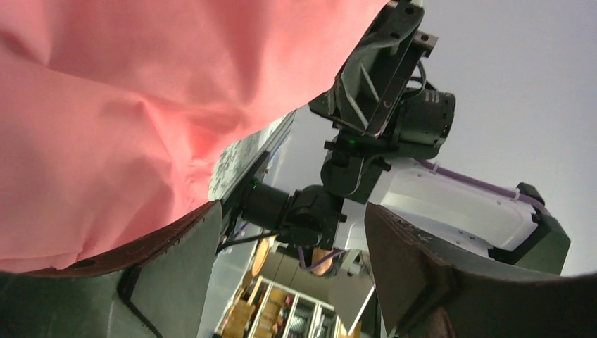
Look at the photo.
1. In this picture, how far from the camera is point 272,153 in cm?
Somewhere near 57.0 centimetres.
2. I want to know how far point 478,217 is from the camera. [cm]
It's about 33.7 centimetres away.
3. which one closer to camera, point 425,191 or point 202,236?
Closer: point 202,236
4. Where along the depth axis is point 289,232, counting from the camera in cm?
I'd say 40.3 centimetres.
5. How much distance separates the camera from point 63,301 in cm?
Roughly 4.8 centimetres from the viewpoint.
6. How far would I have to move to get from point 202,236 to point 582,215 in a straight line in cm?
Roughly 90.0 centimetres in a straight line.
